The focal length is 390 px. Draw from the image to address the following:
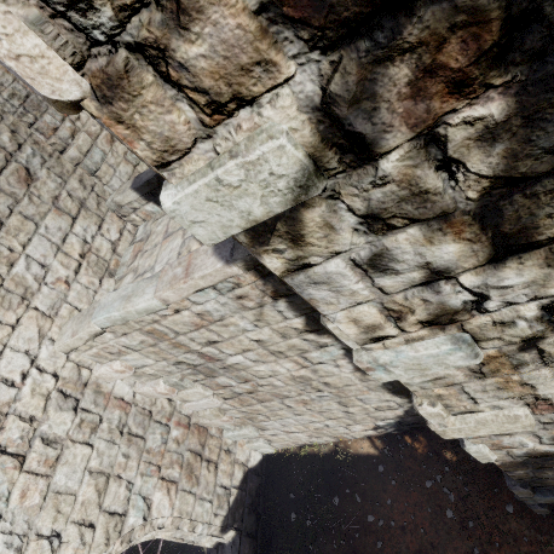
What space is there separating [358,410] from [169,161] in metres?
6.53

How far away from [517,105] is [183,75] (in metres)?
1.05

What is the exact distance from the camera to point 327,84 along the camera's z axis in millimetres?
1177

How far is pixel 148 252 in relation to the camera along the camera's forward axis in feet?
23.4

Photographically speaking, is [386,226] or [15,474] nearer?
[386,226]

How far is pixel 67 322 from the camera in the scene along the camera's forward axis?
593cm

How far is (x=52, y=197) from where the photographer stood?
6746 mm

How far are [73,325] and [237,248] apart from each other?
328 cm

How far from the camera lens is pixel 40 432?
5640mm

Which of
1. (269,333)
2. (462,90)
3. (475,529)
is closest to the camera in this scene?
(462,90)

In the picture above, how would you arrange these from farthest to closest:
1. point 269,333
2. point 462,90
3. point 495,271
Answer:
point 269,333
point 495,271
point 462,90

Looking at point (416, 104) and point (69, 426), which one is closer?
point (416, 104)

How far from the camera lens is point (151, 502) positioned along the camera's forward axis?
268 inches

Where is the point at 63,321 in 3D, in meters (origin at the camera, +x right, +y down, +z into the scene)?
(-3.60, 0.73, 6.35)

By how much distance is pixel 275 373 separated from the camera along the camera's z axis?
19.8ft

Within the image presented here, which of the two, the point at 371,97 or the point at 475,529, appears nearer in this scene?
the point at 371,97

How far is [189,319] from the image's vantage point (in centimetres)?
490

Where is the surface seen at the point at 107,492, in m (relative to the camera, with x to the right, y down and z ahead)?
(-2.70, 3.38, 6.22)

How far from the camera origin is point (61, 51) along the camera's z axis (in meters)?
1.10

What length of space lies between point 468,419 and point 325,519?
582cm

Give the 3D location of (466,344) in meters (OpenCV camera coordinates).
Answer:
(1.07, 0.37, 2.33)

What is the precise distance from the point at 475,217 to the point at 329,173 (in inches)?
25.1

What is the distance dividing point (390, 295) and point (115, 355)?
196 inches
